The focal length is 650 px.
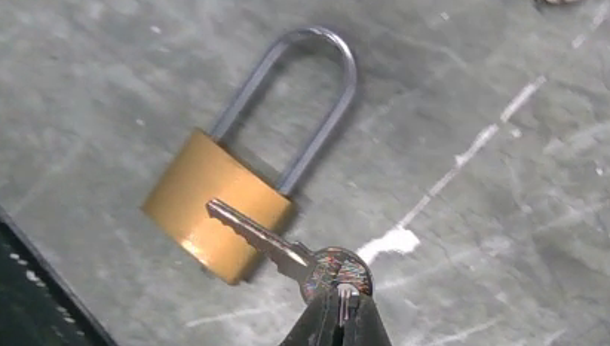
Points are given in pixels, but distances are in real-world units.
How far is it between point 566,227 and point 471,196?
0.040 meters

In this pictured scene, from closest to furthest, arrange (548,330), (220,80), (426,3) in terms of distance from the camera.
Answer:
(548,330) < (426,3) < (220,80)

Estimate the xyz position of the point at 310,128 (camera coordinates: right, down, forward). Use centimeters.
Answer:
(0.3, -1.9, 29.0)

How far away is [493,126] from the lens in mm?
265

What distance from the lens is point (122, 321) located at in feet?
1.008

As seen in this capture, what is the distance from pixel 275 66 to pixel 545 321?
16.2 cm

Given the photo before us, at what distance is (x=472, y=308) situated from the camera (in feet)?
0.846

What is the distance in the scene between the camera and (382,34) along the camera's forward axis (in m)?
0.284

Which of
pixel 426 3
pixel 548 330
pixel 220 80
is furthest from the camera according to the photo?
pixel 220 80

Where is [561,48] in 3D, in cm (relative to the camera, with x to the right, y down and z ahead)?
(10.6, -5.1, 26.0)

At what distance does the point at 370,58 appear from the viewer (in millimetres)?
285

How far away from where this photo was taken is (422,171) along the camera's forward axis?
272mm

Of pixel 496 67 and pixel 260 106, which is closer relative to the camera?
pixel 496 67

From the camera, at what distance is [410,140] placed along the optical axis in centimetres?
27.5

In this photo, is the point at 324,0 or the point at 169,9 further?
the point at 169,9

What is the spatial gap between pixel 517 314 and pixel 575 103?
89mm

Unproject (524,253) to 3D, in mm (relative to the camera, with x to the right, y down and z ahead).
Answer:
(90, 32, 254)

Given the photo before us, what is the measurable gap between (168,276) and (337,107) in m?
0.110

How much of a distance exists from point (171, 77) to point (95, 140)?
1.91 inches

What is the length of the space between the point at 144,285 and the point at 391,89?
0.145m

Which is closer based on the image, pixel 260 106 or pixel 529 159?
pixel 529 159

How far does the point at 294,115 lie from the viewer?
0.960 feet

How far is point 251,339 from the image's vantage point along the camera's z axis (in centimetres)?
28.6
